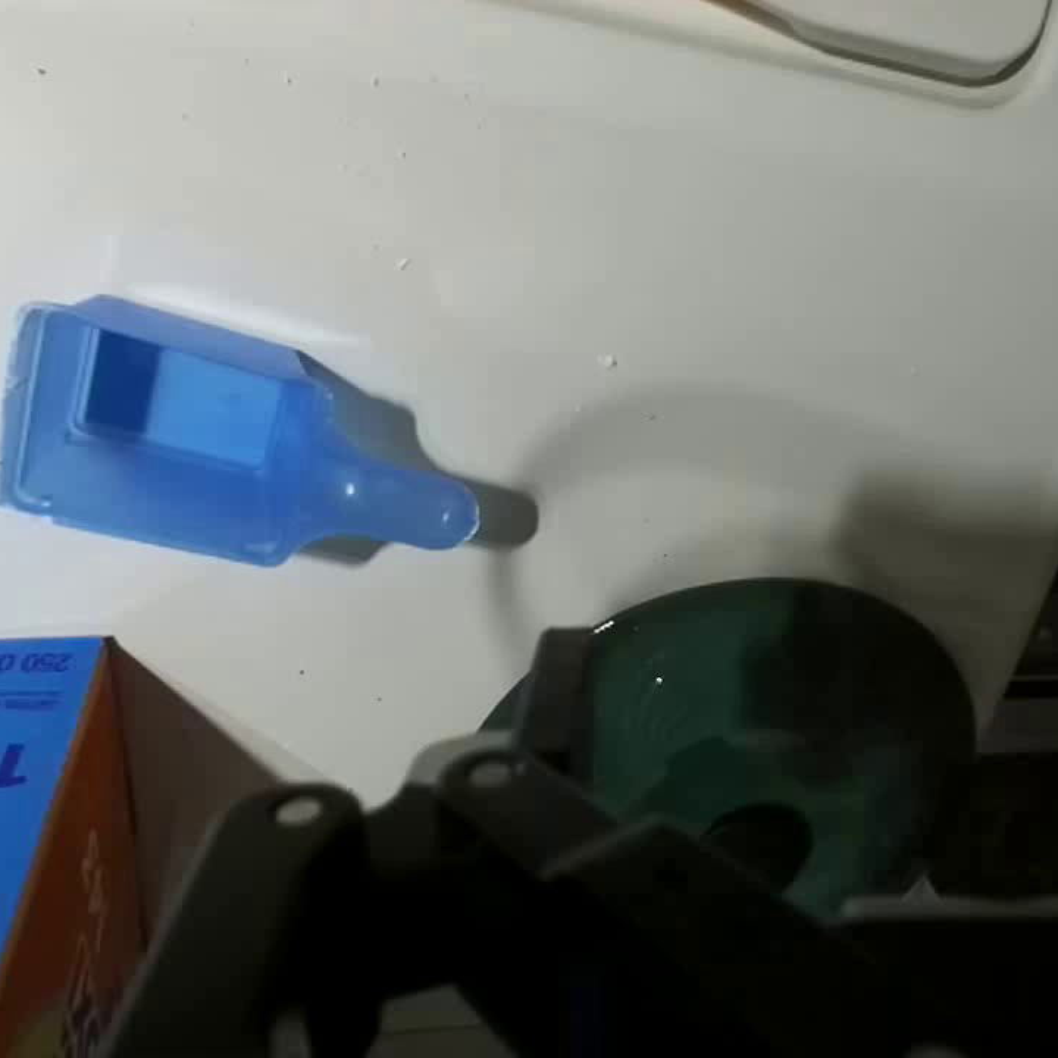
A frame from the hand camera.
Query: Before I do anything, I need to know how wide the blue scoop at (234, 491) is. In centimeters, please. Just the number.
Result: 6.7
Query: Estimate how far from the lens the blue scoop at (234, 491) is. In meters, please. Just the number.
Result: 0.332
